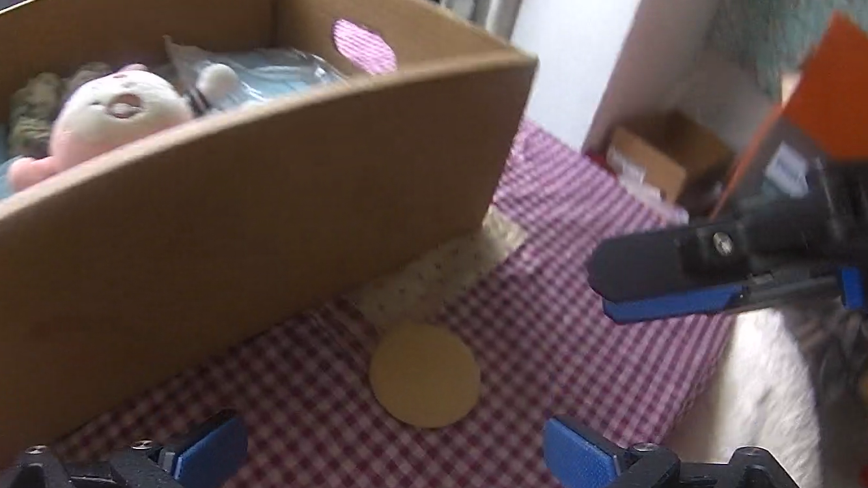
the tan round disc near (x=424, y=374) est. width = 4.9 centimetres.
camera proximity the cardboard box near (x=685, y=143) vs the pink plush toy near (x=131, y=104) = The pink plush toy.
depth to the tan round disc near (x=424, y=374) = 20.9 centimetres.
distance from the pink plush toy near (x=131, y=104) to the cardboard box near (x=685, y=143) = 116.8 centimetres.
